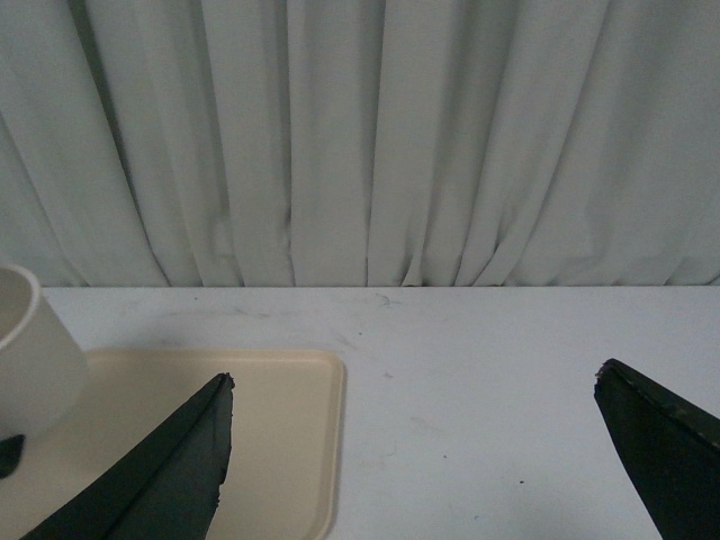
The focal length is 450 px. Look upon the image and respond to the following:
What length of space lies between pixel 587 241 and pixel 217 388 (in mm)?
585

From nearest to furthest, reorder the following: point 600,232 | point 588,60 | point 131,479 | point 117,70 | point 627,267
point 131,479 < point 588,60 < point 117,70 < point 600,232 < point 627,267

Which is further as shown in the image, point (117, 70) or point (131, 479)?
point (117, 70)

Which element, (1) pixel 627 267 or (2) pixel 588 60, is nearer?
(2) pixel 588 60

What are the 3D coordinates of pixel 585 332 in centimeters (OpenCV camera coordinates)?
(27.4, 7.0, 54.3)

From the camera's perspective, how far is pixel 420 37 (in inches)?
16.78

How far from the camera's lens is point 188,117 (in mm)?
475

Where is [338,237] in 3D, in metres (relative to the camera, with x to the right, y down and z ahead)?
(-0.029, -0.048, 0.575)

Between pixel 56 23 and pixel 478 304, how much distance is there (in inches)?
22.03

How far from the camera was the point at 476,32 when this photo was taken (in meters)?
0.44

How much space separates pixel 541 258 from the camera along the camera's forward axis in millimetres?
593

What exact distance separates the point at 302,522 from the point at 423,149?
37.7 centimetres

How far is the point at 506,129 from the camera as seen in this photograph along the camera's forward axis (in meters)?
0.48

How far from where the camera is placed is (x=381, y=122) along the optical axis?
474 mm

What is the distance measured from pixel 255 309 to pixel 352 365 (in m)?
0.17

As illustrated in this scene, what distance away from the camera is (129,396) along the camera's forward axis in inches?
17.91

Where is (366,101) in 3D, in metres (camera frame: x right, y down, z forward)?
(0.006, -0.184, 0.473)

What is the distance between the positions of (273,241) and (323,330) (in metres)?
0.13

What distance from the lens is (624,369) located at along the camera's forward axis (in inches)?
3.56

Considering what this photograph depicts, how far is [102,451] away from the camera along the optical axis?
0.40 meters

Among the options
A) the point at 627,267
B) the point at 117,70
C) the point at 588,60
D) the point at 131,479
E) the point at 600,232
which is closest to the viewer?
the point at 131,479

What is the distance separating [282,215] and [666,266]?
517 millimetres
